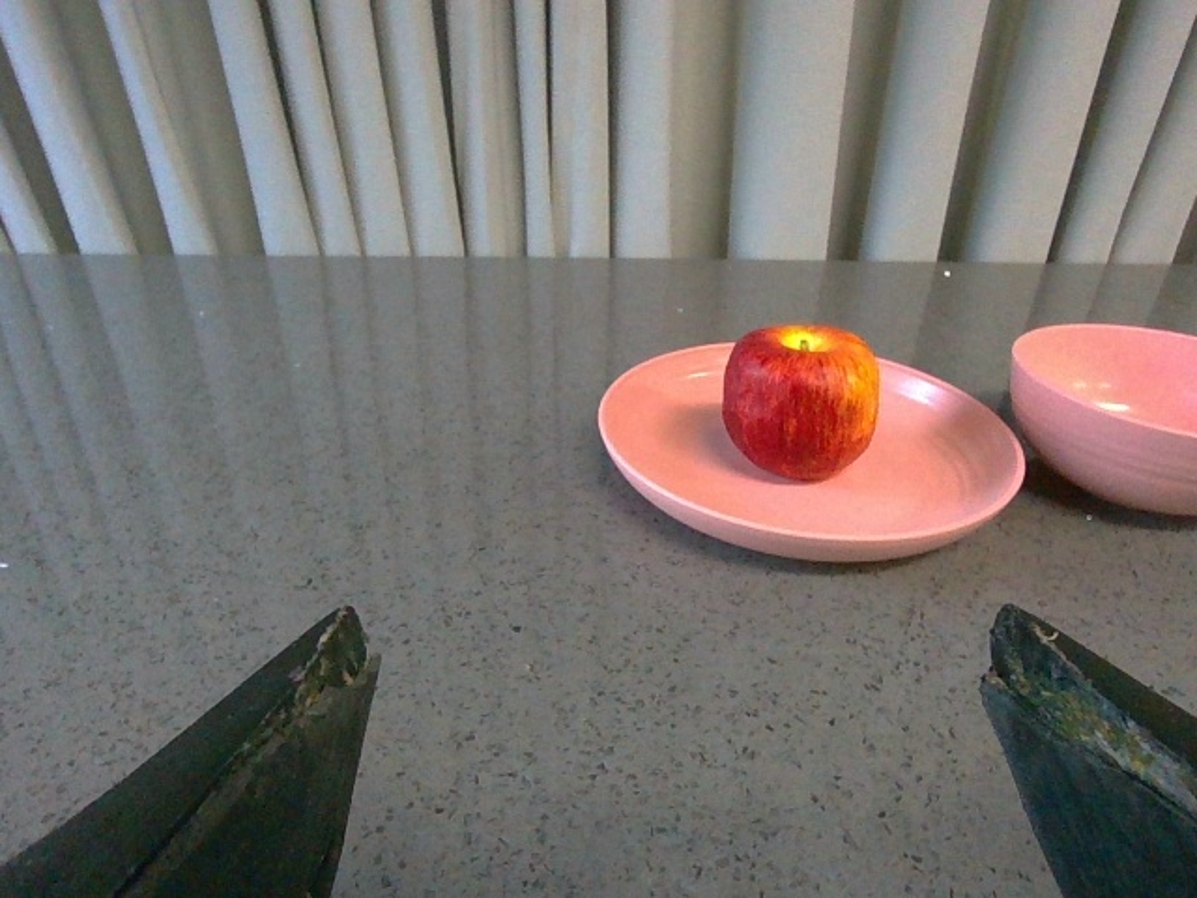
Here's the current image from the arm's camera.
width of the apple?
about 6.7 cm
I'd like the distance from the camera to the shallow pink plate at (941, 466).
about 35.6 cm
